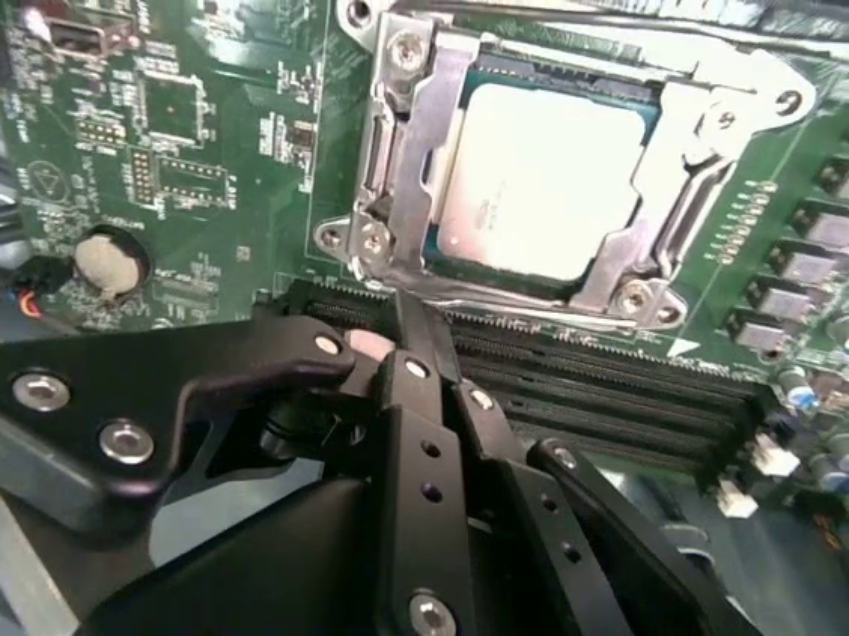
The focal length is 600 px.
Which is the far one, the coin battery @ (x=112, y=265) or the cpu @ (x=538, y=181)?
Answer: coin battery
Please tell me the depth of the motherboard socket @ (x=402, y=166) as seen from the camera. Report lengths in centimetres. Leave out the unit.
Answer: 14.5
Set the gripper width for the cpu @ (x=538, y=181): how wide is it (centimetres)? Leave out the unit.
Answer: 4.4
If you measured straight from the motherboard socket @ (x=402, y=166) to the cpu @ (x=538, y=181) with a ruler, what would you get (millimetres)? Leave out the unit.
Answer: 32
